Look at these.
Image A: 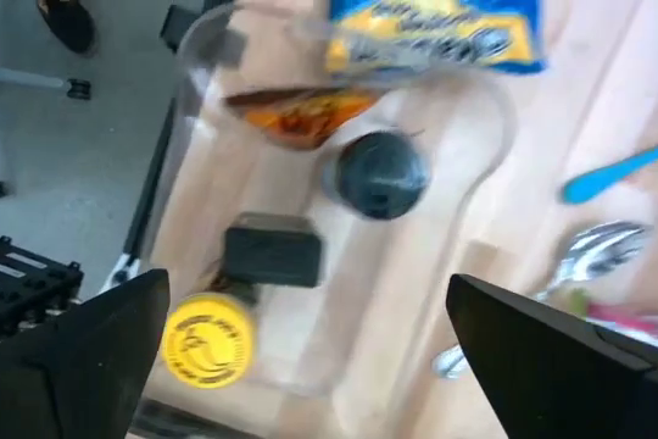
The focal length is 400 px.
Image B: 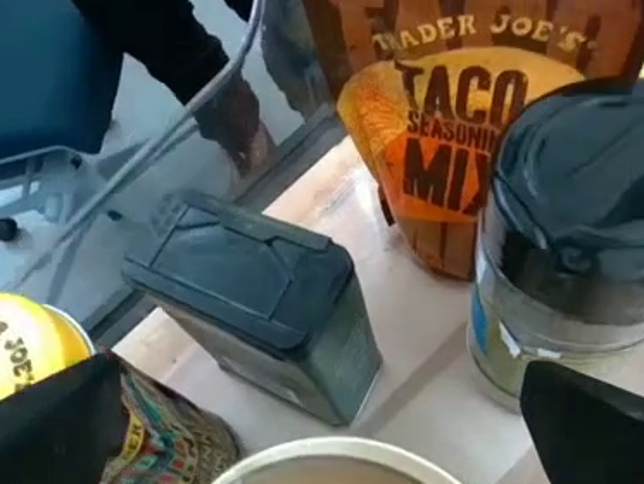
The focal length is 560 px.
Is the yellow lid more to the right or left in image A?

left

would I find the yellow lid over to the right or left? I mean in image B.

left

